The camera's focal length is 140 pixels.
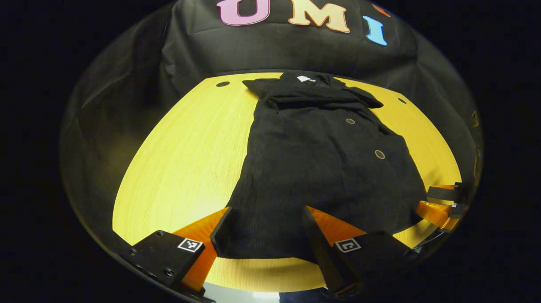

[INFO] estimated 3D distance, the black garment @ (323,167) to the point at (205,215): 168 mm.
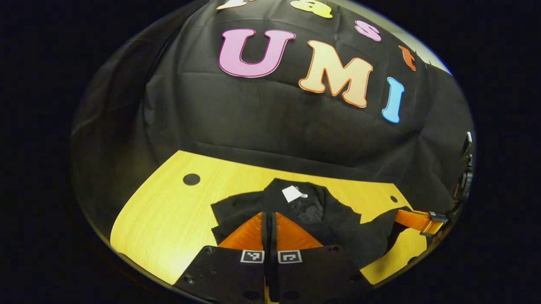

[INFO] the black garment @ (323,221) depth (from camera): 270 mm.
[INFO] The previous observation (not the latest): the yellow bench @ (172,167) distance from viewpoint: 189 mm.
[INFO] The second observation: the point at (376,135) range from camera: 553 mm.
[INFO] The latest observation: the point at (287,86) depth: 464 mm.
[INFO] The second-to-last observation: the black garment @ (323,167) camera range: 179 mm.
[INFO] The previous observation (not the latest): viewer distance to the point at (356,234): 74 mm.
